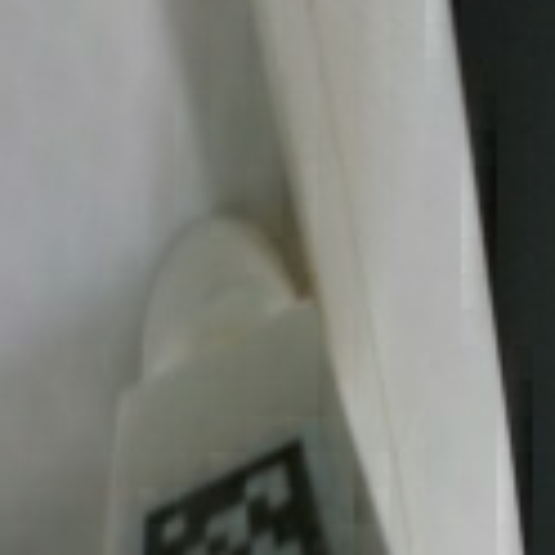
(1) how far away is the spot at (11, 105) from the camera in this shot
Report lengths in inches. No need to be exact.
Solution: 5
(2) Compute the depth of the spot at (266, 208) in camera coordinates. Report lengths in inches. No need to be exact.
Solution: 6
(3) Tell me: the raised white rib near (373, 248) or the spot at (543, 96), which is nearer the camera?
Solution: raised white rib near (373, 248)
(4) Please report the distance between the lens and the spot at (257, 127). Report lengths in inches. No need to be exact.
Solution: 5
